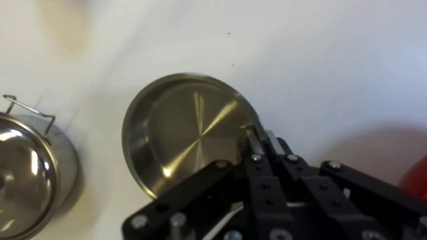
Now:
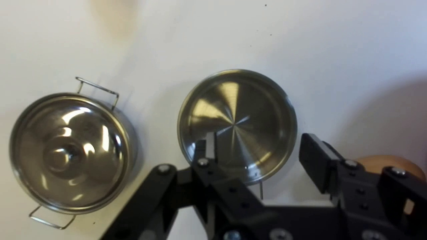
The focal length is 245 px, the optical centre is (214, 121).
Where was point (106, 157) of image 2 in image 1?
[35, 182]
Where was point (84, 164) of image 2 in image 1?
[11, 190]
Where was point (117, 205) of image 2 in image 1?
[54, 231]
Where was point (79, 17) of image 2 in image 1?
[24, 28]
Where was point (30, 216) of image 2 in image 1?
out of view
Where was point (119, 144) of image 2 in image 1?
[47, 169]
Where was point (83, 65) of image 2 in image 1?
[25, 79]
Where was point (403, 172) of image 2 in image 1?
on the gripper
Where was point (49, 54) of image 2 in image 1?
out of view
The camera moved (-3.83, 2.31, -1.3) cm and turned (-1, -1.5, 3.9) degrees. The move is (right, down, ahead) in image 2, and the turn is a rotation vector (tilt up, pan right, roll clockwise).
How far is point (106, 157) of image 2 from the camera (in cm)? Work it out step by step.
Match in image 1: (35, 182)
Lens distortion: small
With the camera's turn undone = (35, 182) rotated by (1, 1.5, -3.9) degrees = (50, 188)
Shift in x = 50 − 106 = -56 px
Pixels from centre = 50 − 214 = -164 px
Depth = (focal length × move right − pixels from centre × move ahead) / shift = (245 × (-3.83) − (-164) × (-1.3)) / (-56) = (-938.35 − 213.2) / (-56) = -1151.55 / (-56) = 20.6 cm
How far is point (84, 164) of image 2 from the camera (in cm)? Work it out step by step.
Match in image 1: (11, 190)
Lens distortion: small
With the camera's turn undone = (11, 190) rotated by (1, 1.5, -3.9) degrees = (27, 197)
Shift in x = 27 − 84 = -57 px
Pixels from centre = 27 − 214 = -187 px
Depth = (focal length × move right − pixels from centre × move ahead) / shift = (245 × (-3.83) − (-187) × (-1.3)) / (-57) = (-938.35 − 243.1) / (-57) = -1181.45 / (-57) = 20.7 cm
